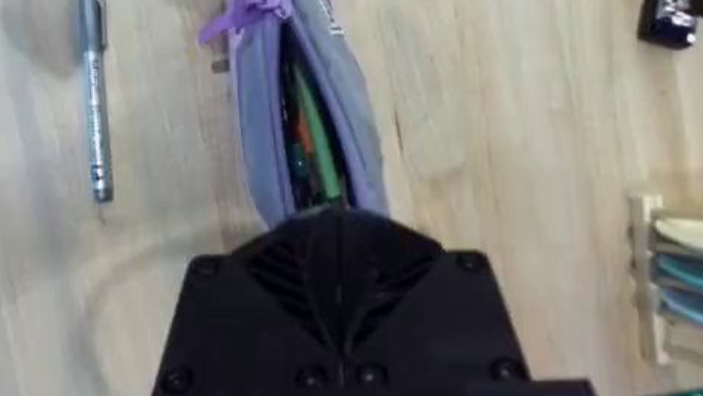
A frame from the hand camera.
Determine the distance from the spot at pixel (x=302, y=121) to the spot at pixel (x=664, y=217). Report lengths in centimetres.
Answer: Approximately 27.1 centimetres.
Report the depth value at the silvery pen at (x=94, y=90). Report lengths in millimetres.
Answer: Approximately 347 millimetres.
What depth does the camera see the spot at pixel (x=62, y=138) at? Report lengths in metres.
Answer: Approximately 0.352 metres.
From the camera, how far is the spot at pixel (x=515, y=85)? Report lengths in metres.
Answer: Approximately 0.408 metres.
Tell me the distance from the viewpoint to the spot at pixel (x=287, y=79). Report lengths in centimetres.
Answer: Approximately 30.8 centimetres.
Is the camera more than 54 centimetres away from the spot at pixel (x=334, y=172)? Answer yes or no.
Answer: No.
